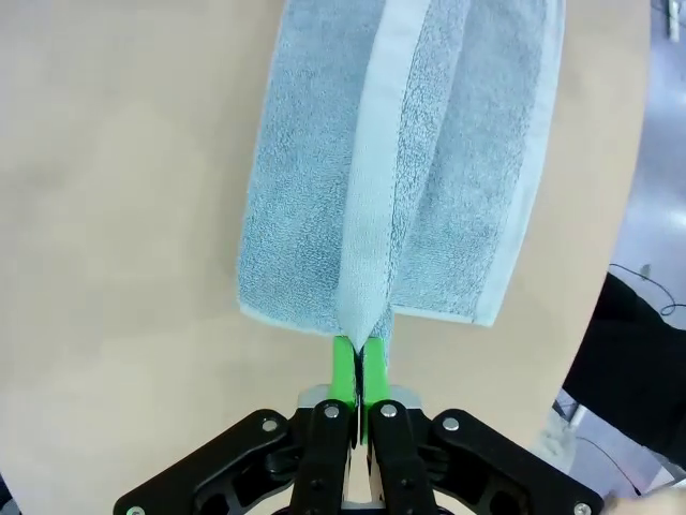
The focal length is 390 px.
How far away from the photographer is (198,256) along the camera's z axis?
242 millimetres

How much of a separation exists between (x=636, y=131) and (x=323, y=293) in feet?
0.992

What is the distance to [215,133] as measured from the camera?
0.220 meters

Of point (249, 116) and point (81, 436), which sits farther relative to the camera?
point (81, 436)

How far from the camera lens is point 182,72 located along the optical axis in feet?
0.673

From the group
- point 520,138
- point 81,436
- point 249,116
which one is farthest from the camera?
point 81,436

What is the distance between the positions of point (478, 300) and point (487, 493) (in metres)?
0.207

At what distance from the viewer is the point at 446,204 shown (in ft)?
0.827

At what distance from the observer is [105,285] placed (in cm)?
23.8

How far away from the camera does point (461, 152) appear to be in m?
0.243

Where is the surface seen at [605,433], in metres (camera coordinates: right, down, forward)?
(1.452, 0.930, 1.677)

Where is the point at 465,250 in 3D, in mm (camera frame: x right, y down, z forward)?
(85, -12, 264)

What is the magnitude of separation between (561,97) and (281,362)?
288 mm

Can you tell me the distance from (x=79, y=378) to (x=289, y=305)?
0.194 metres

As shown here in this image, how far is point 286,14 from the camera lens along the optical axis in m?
0.203

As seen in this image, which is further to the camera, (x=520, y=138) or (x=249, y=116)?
(x=520, y=138)

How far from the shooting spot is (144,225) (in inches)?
9.08

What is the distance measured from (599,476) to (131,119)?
2.747 metres

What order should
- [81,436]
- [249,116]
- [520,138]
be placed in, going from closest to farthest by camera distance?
[249,116]
[520,138]
[81,436]

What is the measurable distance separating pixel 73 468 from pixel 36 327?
163 millimetres

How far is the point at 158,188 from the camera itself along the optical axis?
22.5 cm

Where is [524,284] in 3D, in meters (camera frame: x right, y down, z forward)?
(0.141, 0.014, 0.283)

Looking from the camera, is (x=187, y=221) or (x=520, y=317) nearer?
(x=187, y=221)
